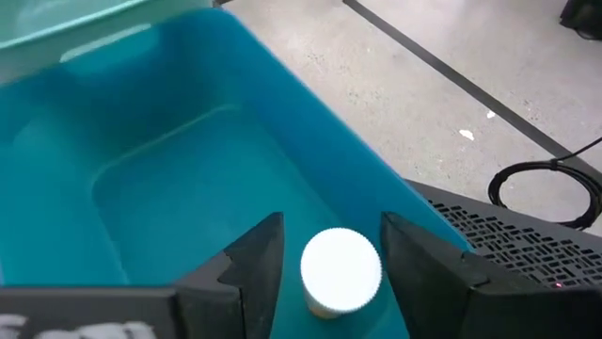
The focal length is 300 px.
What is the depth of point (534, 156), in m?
1.18
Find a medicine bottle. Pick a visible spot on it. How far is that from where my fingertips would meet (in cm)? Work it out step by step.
Where the fingertips would meet: pixel (331, 223), depth ~ 10.9 cm
Medicine bottle: pixel (340, 269), depth ~ 9.3 cm
Ahead = object depth - fingertip depth = 9.3 - 10.9 = -1.6 cm
Right of the fingertips ~ 0.1 cm
Down from the fingertips ~ 1.2 cm
Total distance = sqrt(ahead**2 + right**2 + down**2) = sqrt((-1.6)**2 + 0.1**2 + 1.2**2) = 2.0 cm
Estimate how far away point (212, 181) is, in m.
0.18
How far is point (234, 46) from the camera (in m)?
0.17
